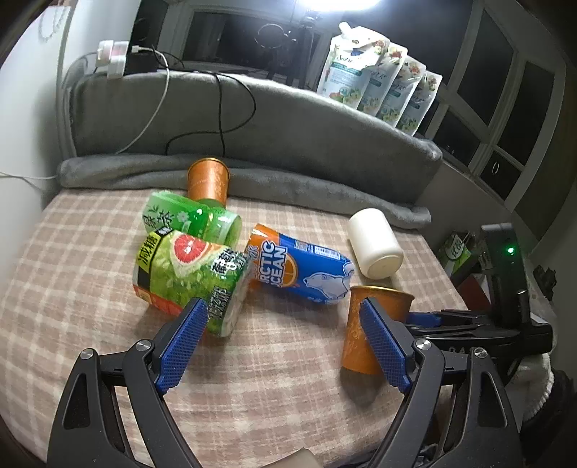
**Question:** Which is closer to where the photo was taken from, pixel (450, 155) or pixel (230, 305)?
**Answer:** pixel (230, 305)

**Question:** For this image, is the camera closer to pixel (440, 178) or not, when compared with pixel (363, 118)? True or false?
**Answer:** False.

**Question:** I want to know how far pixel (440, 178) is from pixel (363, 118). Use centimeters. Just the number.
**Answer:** 30.7

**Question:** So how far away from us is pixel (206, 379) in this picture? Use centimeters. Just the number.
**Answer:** 17.1

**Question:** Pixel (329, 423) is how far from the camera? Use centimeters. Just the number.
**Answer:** 16.4

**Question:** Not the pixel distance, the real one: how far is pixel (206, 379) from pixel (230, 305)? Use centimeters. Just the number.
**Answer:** 8.7

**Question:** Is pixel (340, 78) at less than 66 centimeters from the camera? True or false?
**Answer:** True.

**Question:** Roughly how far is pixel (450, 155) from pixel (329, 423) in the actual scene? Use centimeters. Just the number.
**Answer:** 194.7

